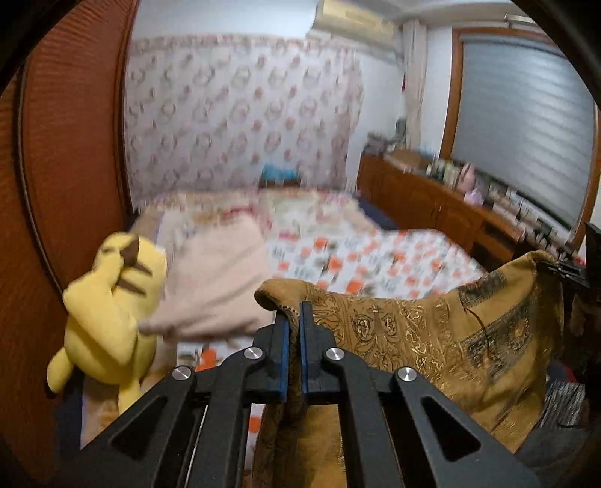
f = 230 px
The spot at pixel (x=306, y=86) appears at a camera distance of 176 centimeters.
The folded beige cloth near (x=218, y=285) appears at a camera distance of 31 centimeters.
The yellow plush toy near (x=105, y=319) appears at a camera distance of 31 centimeters.
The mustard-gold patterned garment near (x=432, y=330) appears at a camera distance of 14 centimeters.
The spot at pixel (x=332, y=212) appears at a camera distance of 136 centimeters.
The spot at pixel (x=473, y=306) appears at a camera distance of 15 centimeters.
